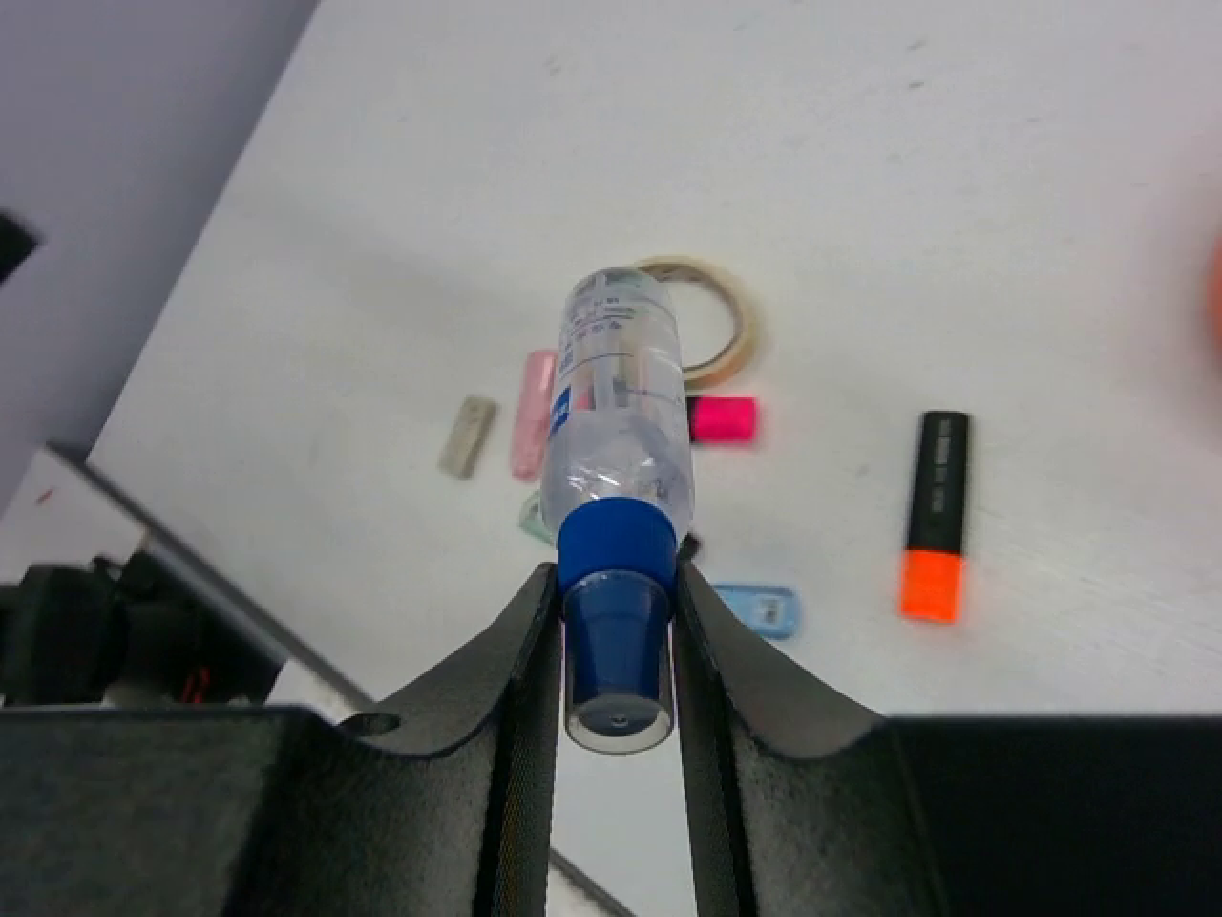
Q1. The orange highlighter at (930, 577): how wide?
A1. 0.9 inches

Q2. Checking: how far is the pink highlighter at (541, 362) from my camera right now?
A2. 19.2 inches

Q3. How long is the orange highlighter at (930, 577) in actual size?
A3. 4.1 inches

